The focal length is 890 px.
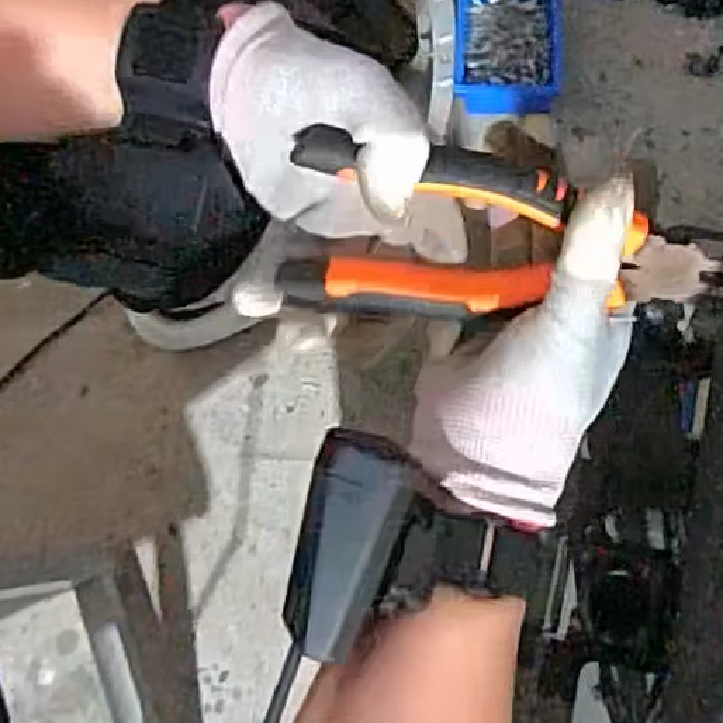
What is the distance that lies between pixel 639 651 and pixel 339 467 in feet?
1.35

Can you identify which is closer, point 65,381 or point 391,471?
point 391,471

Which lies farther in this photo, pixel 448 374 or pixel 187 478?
pixel 187 478

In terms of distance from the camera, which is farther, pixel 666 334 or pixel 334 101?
pixel 666 334

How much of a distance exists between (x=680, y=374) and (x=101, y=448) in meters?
0.56

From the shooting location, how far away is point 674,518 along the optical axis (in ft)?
2.11

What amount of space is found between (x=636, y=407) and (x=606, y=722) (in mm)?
214

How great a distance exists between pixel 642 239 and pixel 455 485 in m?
0.11

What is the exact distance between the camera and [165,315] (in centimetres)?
81.5

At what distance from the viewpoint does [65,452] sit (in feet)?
3.05

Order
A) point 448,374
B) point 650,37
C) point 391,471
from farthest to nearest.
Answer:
point 650,37 → point 448,374 → point 391,471

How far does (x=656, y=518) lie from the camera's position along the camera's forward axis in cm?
64.9

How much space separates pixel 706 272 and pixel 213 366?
25.27 inches

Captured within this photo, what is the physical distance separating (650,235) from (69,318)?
721mm

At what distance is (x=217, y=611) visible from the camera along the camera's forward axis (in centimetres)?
87.8

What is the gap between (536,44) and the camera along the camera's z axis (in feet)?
2.83

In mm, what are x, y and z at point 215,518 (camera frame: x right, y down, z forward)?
(-127, 139, 887)

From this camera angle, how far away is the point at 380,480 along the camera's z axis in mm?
312

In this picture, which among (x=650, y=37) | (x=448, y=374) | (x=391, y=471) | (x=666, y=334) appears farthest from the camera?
(x=650, y=37)

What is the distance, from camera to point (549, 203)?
318 mm

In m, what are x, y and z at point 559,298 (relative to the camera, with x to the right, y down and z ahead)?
(0.071, -0.023, 0.309)

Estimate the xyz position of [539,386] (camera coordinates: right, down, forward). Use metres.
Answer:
(0.064, 0.008, 0.313)

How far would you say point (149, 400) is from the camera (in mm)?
920
